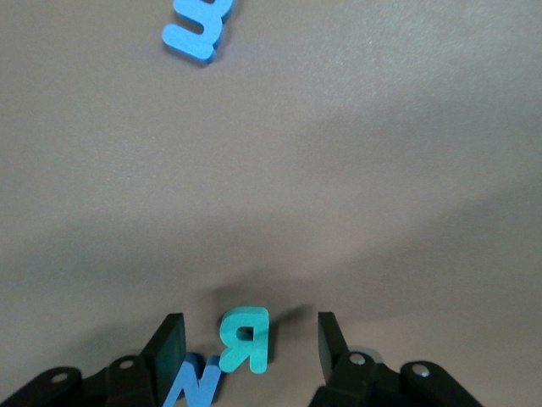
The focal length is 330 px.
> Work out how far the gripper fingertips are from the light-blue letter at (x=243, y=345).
Approximately 1.6cm
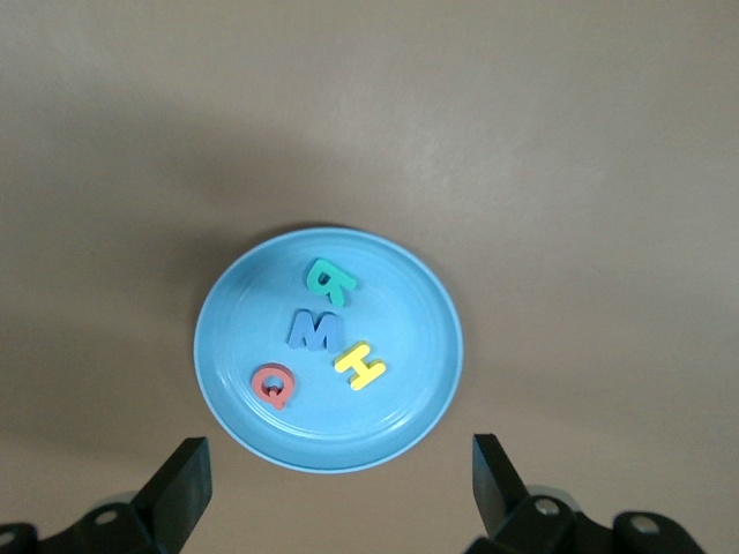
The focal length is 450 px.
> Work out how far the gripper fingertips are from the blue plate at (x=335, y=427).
Approximately 20.8cm
